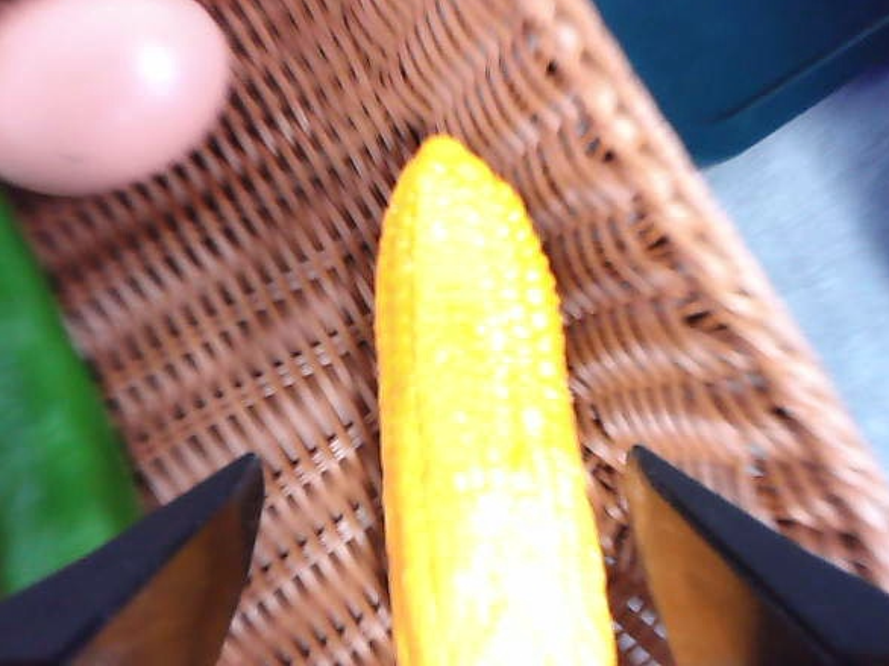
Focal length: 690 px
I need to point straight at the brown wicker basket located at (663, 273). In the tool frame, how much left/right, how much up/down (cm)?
right: 4.7 centimeters, then up: 2.4 centimeters
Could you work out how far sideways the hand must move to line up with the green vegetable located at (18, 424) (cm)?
left: 9.5 centimeters
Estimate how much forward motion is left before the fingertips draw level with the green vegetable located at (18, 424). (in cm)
2.8 centimeters
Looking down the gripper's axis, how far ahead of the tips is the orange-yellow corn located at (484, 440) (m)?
0.023 meters
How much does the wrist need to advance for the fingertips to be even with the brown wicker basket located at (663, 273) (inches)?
1.6 inches
